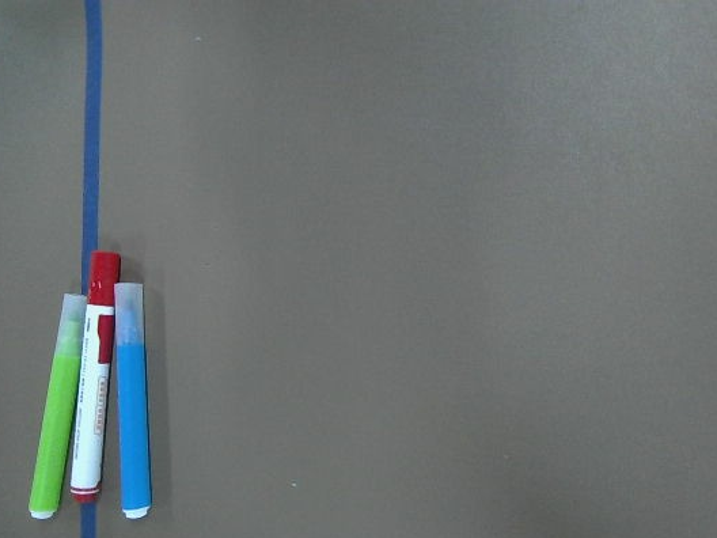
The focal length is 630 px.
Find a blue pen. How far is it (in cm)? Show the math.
Position in the image: (126, 292)
Endpoints: (128, 282), (136, 517)
Span in pixels = sqrt((136 - 128)**2 + (517 - 282)**2) = 235 px
Real span ~ 13.3 cm
Distance from the camera = focal length * real span / span in pixels = 630 * 13.3 / 235 = 35.7 cm
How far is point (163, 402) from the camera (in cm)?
36.3
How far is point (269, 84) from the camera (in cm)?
34.8
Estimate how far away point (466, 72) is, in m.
0.327
